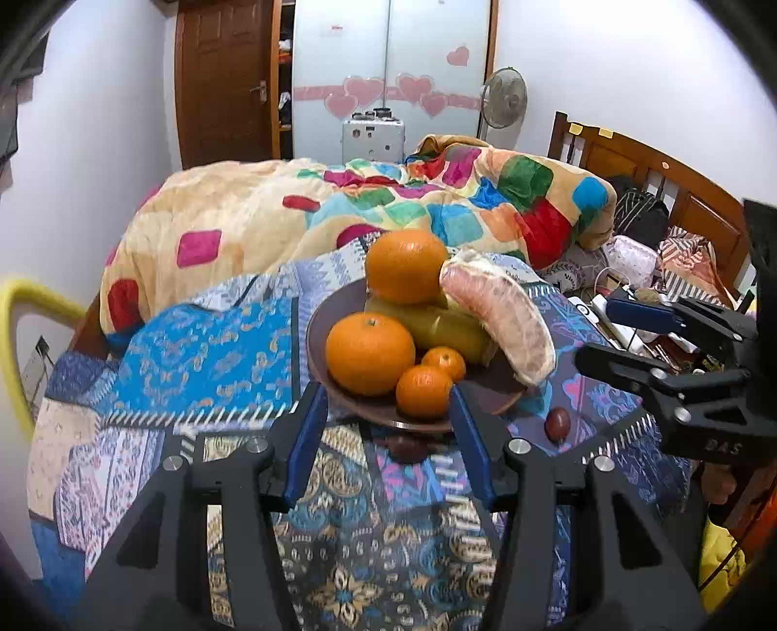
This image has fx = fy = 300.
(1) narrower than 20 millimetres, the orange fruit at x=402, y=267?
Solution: No.
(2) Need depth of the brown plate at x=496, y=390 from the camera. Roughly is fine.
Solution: 210 millimetres.
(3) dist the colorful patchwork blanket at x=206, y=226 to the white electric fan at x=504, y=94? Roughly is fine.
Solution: 1727 millimetres.
